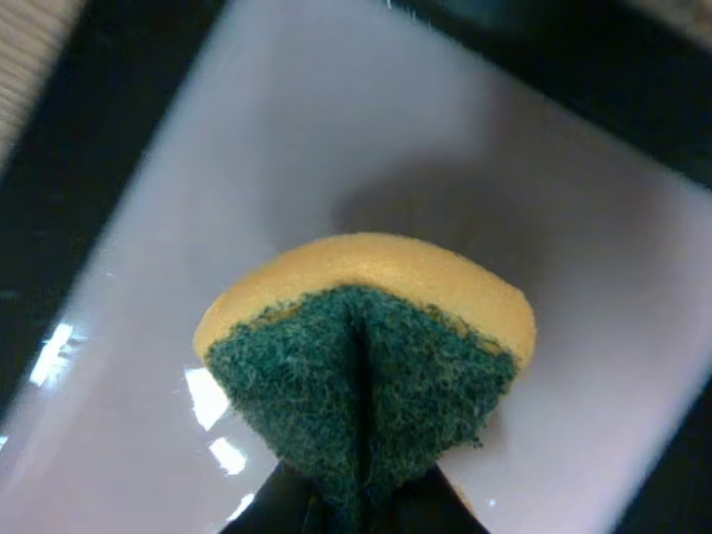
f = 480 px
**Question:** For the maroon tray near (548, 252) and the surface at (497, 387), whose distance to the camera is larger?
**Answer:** the maroon tray near (548, 252)

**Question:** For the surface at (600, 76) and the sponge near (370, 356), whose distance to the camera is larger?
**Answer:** the surface at (600, 76)

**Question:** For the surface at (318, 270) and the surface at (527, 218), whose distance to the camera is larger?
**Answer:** the surface at (527, 218)

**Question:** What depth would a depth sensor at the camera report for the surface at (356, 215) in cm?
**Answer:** 13.6 centimeters

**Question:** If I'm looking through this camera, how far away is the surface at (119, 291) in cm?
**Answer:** 13.8 centimeters

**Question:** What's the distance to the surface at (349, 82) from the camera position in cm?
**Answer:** 13.3 centimeters

